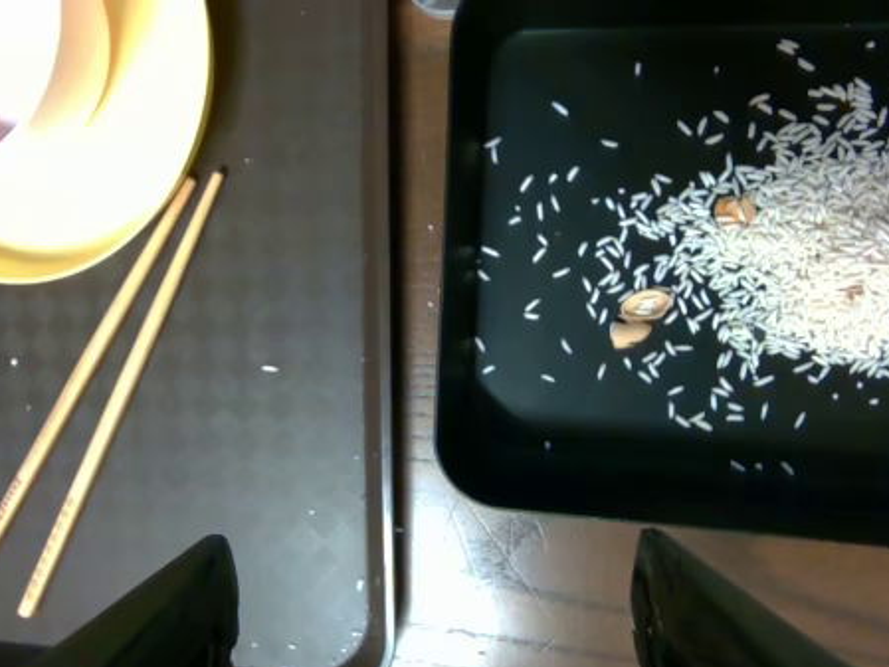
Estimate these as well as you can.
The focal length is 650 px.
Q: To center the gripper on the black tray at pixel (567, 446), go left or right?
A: Right
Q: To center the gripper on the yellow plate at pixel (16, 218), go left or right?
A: Left
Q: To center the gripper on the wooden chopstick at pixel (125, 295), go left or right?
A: Left
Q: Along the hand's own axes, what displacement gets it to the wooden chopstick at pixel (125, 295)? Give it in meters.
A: Left: 0.134 m, down: 0.024 m, forward: 0.198 m
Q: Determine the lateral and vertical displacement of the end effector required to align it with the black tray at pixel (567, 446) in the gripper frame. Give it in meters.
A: Right: 0.059 m, down: 0.073 m
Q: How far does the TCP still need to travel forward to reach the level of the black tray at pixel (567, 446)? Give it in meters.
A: 0.153 m
